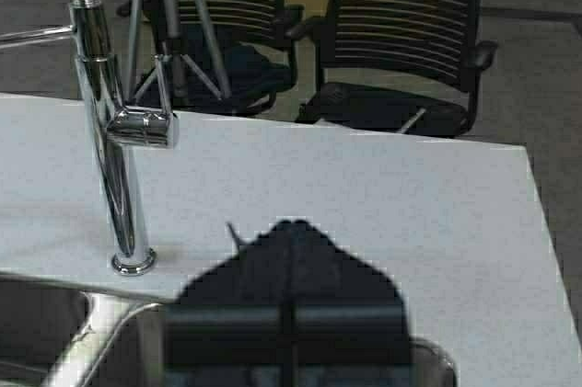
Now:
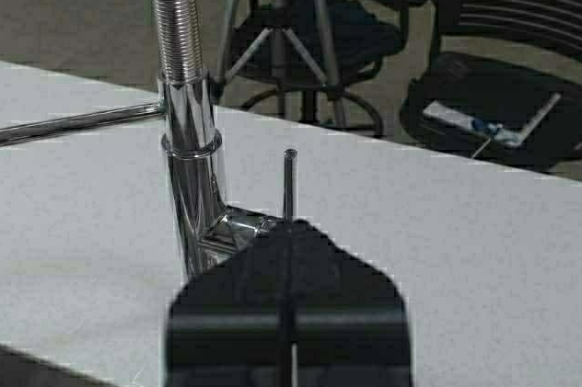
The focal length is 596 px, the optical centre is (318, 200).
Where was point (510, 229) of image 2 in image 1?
[355, 157]
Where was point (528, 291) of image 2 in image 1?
[365, 190]
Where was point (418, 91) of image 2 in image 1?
[307, 112]
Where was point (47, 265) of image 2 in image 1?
out of view
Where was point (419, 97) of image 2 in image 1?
[309, 116]
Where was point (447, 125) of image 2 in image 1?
hidden
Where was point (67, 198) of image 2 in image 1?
out of view
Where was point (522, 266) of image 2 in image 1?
[362, 177]
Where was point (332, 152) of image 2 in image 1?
[217, 122]
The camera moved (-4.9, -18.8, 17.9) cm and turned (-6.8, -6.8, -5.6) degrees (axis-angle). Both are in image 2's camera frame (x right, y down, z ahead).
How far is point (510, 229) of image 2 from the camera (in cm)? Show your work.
Match in image 1: (355, 157)
Lens distortion: small
Corrected for the turn = (355, 157) rotated by (6.8, 6.8, 5.6) degrees = (436, 91)
Parallax in y = 91 − 229 = -138 px
Pixels from centre = 91 − 200 = -109 px
Depth = (focal length × move down − pixels from centre × move ahead) ÷ parallax = (596 × (-18.8) − (-109) × 17.9) ÷ (-138) = (-11204.8 − (-1951.1)) ÷ (-138) = -9253.7 ÷ (-138) = 67.1 cm
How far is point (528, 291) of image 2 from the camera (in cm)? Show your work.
Match in image 1: (365, 190)
Lens distortion: small
Corrected for the turn = (365, 190) rotated by (6.8, 6.8, 5.6) degrees = (442, 126)
Parallax in y = 126 − 291 = -165 px
Pixels from centre = 126 − 200 = -74 px
Depth = (focal length × move down − pixels from centre × move ahead) ÷ parallax = (596 × (-18.8) − (-74) × 17.9) ÷ (-165) = (-11204.8 − (-1324.6)) ÷ (-165) = -9880.2 ÷ (-165) = 59.9 cm
